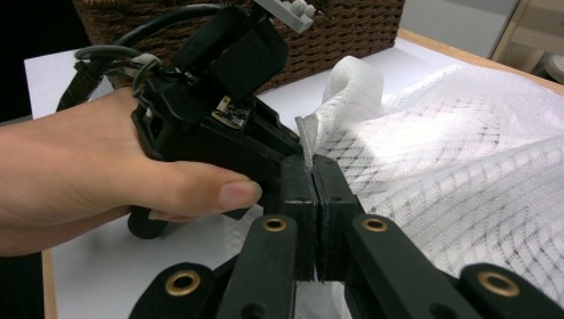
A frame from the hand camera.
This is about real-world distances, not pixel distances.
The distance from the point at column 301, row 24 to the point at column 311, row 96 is 0.224 meters.
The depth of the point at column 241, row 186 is 0.128 meters.
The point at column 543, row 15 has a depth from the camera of 1.033 meters.
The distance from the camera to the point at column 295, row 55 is 0.331 meters.
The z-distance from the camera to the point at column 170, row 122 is 0.117 meters.
